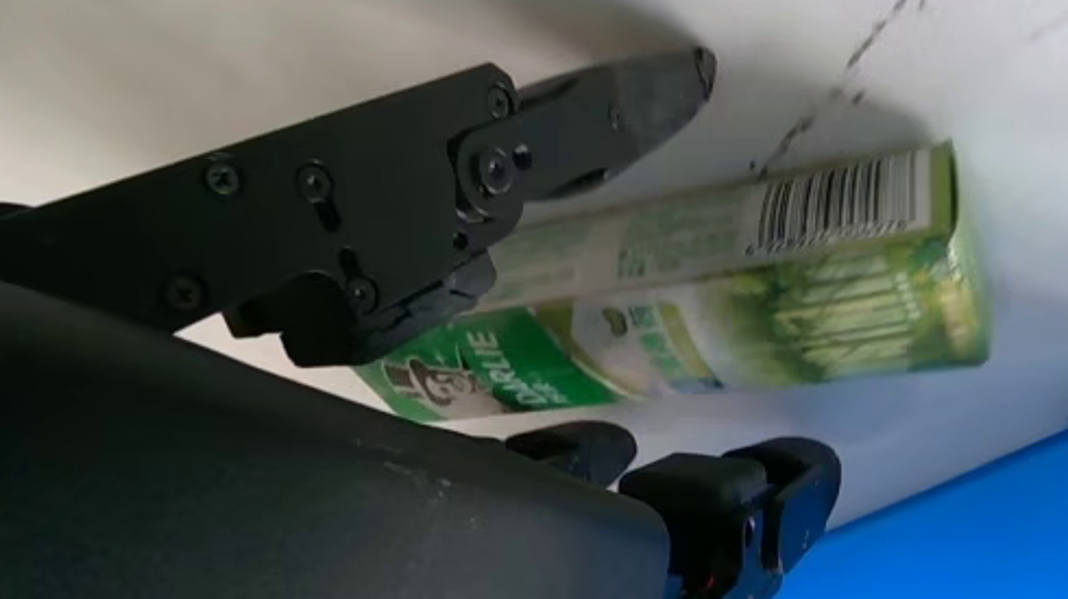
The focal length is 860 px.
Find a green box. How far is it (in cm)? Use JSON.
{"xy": [827, 273], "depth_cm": 14.5}
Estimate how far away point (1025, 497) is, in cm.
20.1
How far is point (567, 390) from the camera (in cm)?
18.4
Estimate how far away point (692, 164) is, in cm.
16.6
